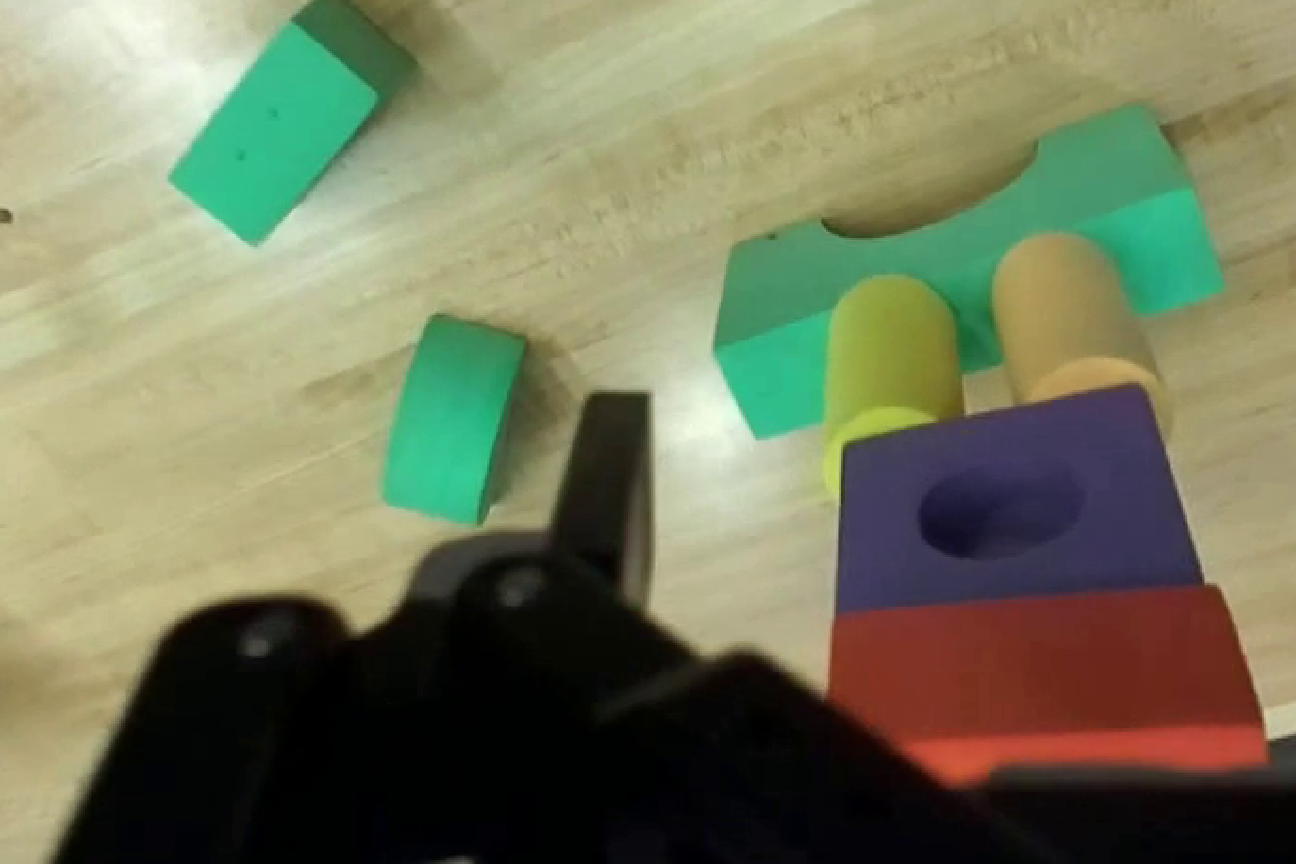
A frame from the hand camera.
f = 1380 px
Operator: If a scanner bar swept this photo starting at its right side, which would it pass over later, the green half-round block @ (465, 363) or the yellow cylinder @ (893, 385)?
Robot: The green half-round block
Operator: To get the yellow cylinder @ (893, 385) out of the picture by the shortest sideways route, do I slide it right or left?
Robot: Right
